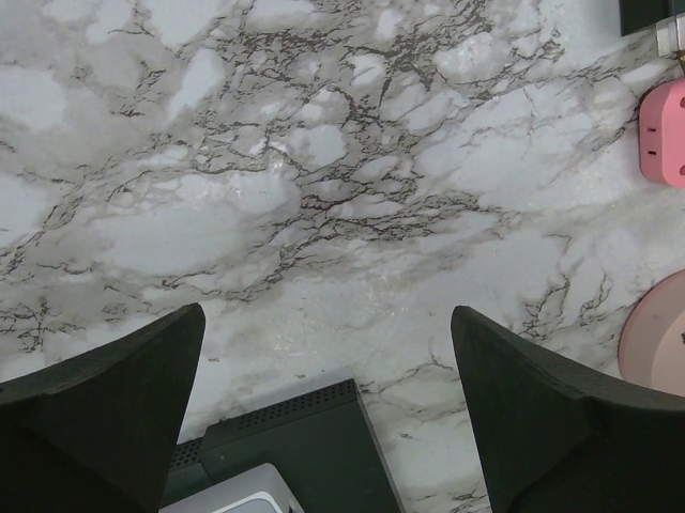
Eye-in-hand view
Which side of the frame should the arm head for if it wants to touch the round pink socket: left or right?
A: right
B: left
A
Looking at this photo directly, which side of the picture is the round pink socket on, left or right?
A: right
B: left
A
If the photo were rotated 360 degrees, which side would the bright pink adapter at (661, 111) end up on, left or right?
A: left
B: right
B
